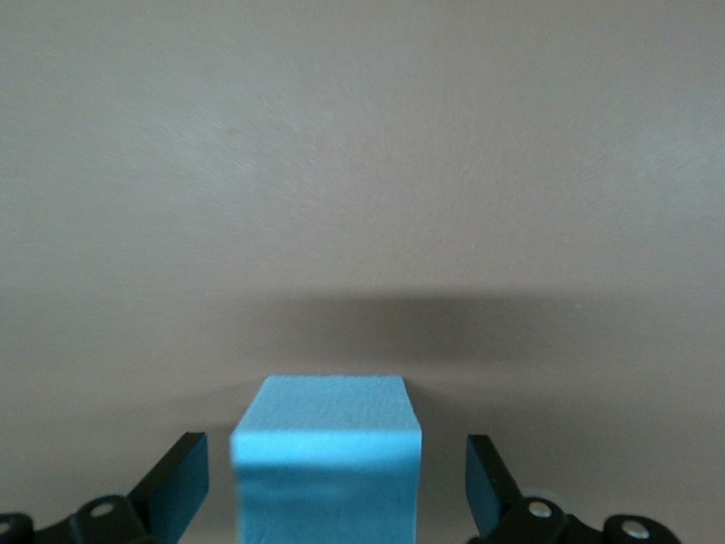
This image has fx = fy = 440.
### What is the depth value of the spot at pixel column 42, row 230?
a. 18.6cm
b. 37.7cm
a. 18.6cm

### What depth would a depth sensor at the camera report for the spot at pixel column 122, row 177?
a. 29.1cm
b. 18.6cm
b. 18.6cm

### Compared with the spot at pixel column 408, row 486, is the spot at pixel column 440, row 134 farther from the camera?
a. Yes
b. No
a. Yes

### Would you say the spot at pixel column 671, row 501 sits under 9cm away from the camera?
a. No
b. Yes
a. No

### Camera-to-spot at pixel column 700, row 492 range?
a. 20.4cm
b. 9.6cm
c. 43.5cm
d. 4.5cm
a. 20.4cm

